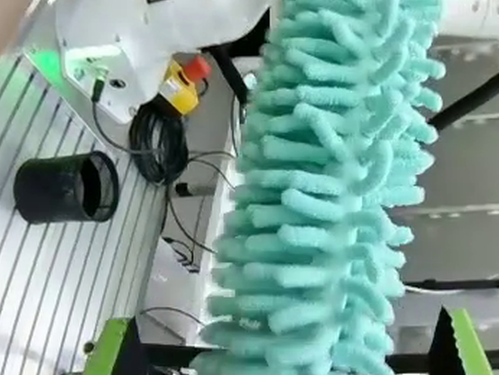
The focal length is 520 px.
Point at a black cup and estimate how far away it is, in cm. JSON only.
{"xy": [69, 188], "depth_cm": 55.7}
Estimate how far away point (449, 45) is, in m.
2.991
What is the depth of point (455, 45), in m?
2.989
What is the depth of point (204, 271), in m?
0.813
